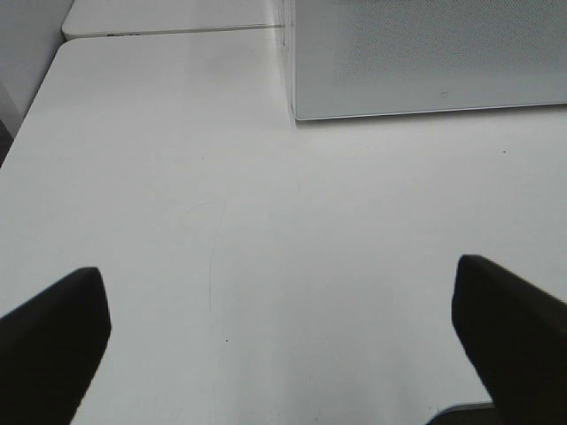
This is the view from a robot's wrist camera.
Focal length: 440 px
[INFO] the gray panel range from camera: 0.467 meters.
